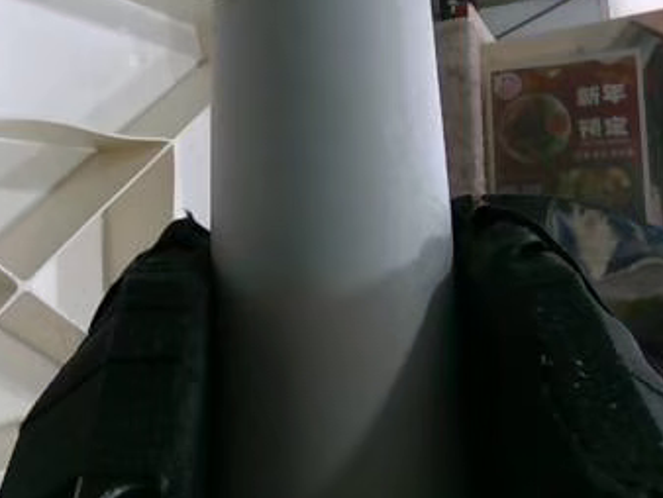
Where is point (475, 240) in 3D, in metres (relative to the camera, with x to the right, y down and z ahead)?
(0.015, -0.001, 0.085)

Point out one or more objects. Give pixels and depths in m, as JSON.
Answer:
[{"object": "loose leg", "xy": [312, 83], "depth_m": 0.080}]

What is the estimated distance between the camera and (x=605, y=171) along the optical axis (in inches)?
38.99

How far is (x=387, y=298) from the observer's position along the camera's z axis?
3.08 inches

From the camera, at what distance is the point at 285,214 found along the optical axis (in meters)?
0.079

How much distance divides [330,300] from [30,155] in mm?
220

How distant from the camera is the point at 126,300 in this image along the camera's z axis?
0.247ft

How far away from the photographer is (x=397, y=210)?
0.080 meters

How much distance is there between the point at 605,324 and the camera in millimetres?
71

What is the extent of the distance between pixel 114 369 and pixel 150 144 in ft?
0.778

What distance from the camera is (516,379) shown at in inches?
2.73

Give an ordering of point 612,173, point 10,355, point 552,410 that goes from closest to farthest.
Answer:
point 552,410 → point 10,355 → point 612,173

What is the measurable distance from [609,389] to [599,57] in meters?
1.020

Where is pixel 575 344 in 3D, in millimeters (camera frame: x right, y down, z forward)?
(20, 8, 69)

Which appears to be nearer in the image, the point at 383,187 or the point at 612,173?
the point at 383,187

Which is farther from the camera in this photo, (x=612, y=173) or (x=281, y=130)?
(x=612, y=173)

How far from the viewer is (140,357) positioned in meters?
0.069
